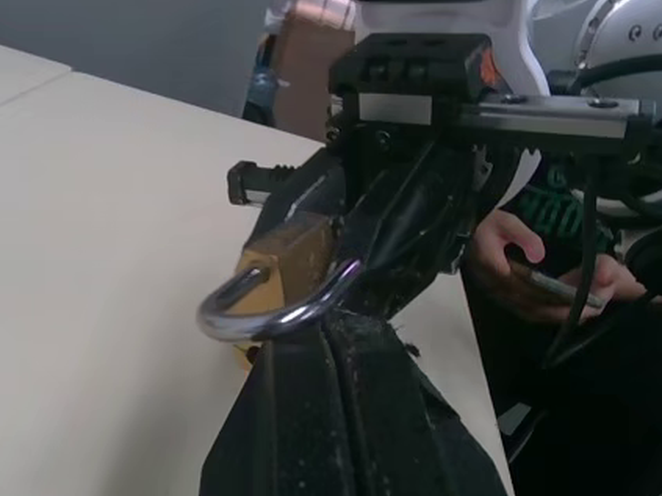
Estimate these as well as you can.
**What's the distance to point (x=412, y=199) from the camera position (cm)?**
around 13.5 centimetres

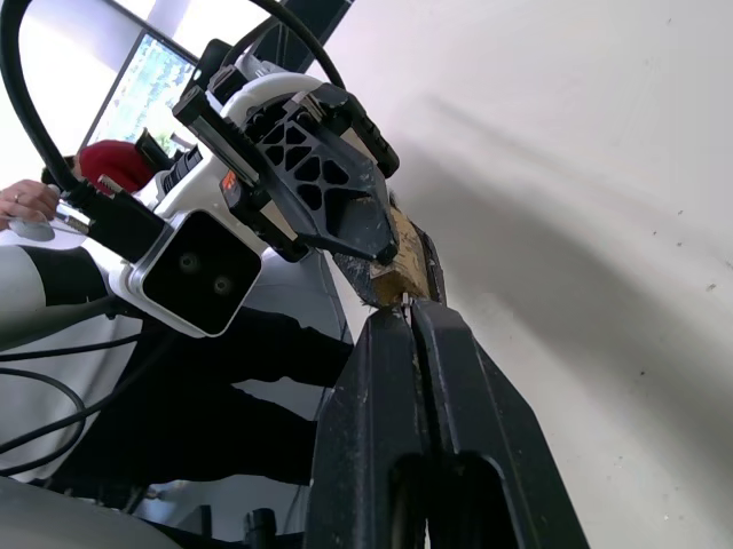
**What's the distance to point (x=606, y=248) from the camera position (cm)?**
around 18.9 centimetres

